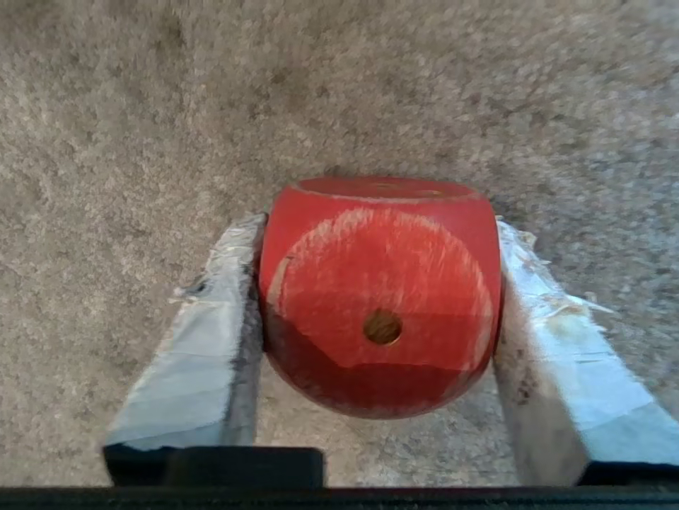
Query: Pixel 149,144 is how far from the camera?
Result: 148 mm
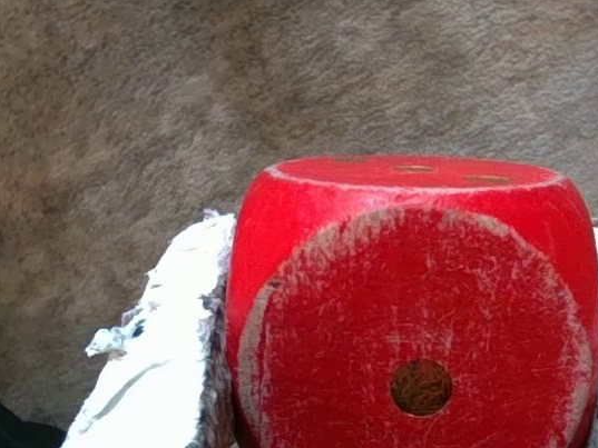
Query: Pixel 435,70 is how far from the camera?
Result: 542 mm
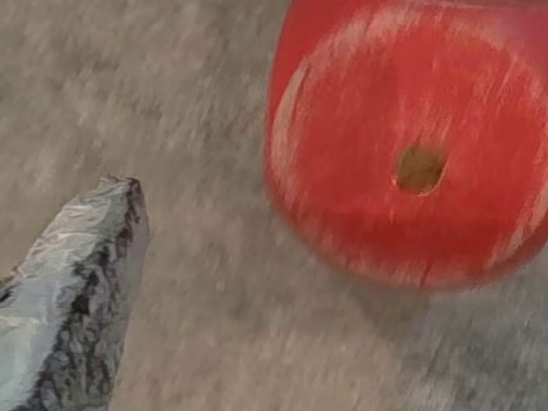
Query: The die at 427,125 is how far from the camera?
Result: 118 mm
